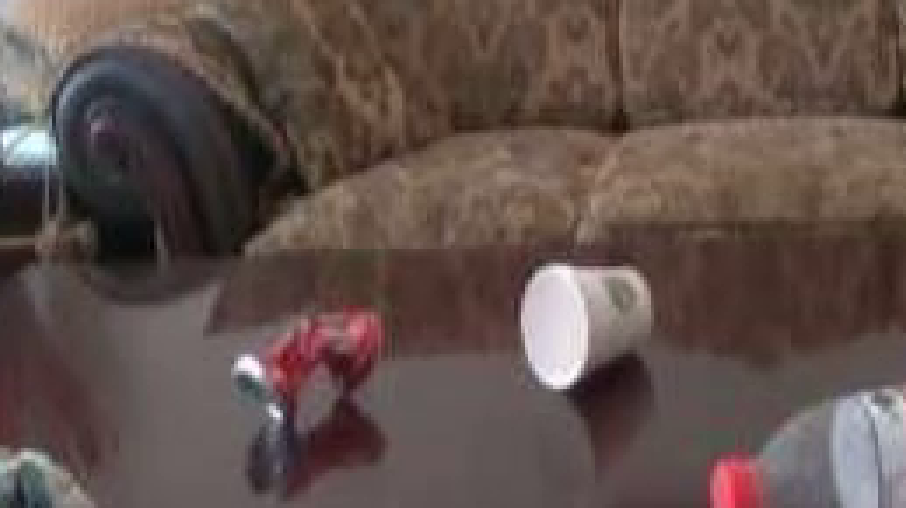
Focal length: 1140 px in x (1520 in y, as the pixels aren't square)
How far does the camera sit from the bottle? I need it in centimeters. 66.8
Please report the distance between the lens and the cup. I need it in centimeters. 90.2
